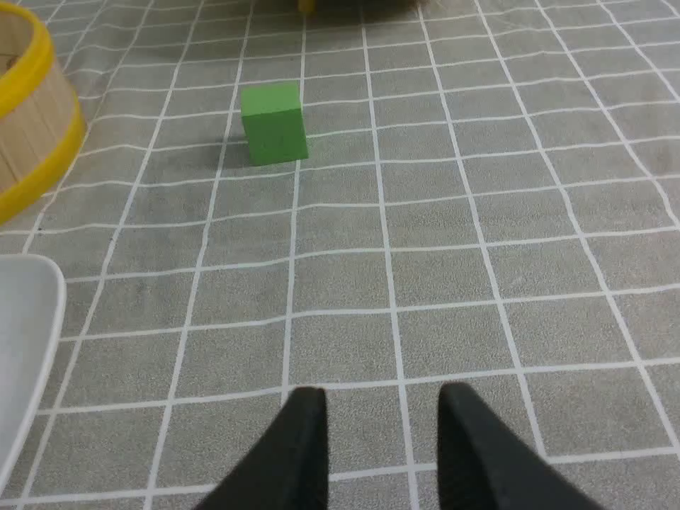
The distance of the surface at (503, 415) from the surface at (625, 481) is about 4.8 cm.
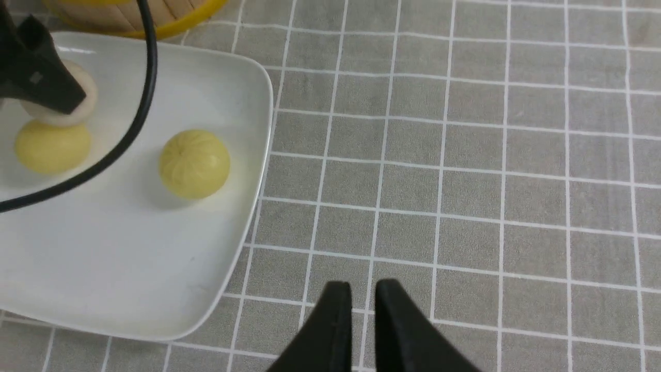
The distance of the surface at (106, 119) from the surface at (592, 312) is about 42.6 cm.
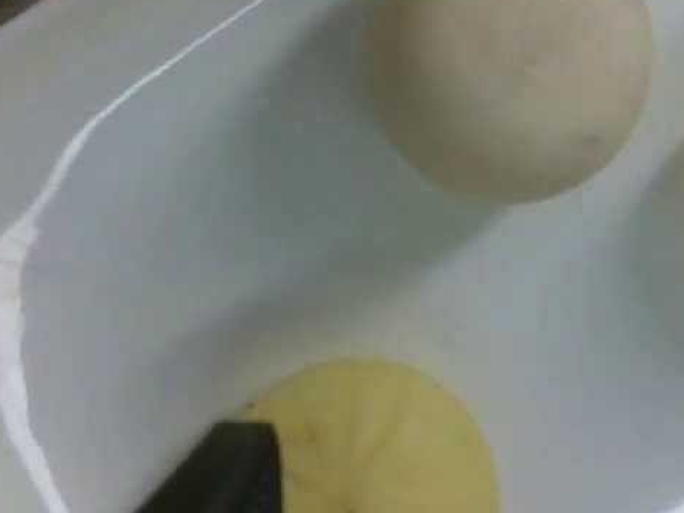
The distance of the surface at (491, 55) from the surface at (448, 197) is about 5.0 cm.
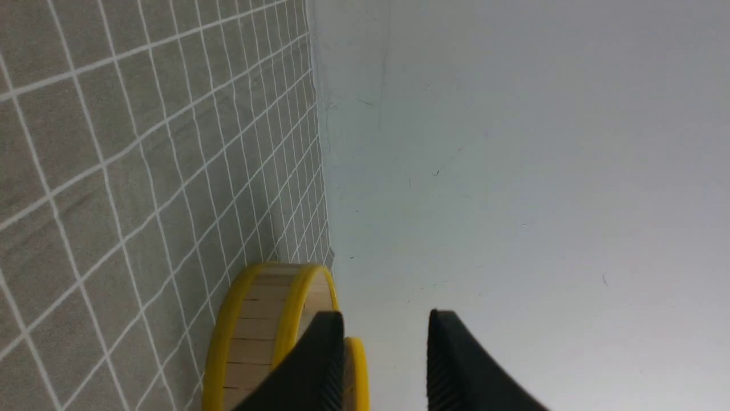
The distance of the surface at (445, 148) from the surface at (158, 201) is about 44.3 cm.
